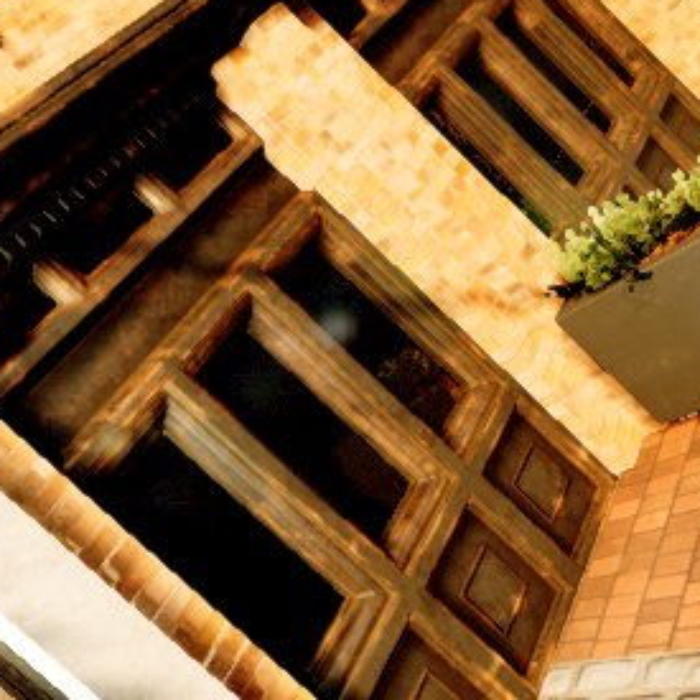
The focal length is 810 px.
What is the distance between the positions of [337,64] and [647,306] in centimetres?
200

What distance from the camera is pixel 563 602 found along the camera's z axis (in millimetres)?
4245

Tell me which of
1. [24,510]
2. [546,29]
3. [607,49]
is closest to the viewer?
[24,510]

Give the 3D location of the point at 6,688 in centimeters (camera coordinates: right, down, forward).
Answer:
(-214, 211, 465)

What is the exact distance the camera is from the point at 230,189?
418cm

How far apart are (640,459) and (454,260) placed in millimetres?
1476

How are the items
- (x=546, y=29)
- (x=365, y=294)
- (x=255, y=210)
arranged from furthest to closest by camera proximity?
(x=546, y=29) > (x=365, y=294) > (x=255, y=210)

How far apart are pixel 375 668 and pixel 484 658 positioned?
0.61 metres

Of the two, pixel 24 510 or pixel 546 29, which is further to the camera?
pixel 546 29

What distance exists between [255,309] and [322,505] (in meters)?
1.00

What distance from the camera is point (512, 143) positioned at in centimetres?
564

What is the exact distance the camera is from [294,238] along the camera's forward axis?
4.25 m

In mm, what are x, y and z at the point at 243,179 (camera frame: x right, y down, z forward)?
(-587, -880, 4266)

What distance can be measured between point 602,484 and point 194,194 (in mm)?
2739

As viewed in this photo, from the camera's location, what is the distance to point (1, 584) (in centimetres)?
244

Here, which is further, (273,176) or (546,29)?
(546,29)

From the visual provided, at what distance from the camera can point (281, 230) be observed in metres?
4.16

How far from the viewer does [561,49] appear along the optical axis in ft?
21.7

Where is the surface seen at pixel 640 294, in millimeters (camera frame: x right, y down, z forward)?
(1341, -253, 4251)

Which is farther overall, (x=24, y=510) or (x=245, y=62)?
(x=245, y=62)

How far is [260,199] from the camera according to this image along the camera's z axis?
4281 millimetres

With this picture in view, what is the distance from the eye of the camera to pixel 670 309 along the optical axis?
4.24m

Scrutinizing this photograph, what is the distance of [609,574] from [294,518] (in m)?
1.62
